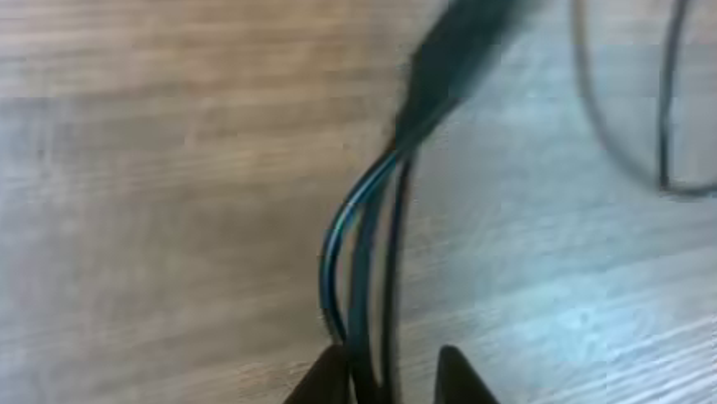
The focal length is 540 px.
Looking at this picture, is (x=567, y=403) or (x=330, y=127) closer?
(x=330, y=127)

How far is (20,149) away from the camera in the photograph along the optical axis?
0.417 ft

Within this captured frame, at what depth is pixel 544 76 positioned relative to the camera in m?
0.166

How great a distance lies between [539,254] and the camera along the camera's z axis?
18.3cm

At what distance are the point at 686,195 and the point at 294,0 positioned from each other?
16.5cm

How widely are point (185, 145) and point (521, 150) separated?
10.2cm

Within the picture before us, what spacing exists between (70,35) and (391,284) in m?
0.107

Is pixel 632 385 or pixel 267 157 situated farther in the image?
pixel 632 385

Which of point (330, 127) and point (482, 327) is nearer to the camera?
point (330, 127)

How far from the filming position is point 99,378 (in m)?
0.146

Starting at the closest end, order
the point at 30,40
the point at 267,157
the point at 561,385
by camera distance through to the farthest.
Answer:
the point at 30,40
the point at 267,157
the point at 561,385

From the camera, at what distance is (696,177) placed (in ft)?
0.652

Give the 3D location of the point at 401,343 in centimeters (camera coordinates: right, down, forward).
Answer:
(1.4, 4.5, 17.2)

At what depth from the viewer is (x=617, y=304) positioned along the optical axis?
0.201m

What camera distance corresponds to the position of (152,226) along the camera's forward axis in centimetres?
14.0

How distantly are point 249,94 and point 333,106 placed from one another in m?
0.023

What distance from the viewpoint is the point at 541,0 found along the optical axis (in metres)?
0.159

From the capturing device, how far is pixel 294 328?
0.525 feet

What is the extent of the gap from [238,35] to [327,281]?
0.073 m

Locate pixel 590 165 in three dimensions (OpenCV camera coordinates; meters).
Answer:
(0.081, -0.013, 0.180)

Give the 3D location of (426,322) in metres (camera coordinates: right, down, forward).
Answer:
(0.022, 0.039, 0.174)

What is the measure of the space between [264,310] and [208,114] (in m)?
0.057

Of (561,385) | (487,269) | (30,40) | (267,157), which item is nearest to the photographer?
(30,40)
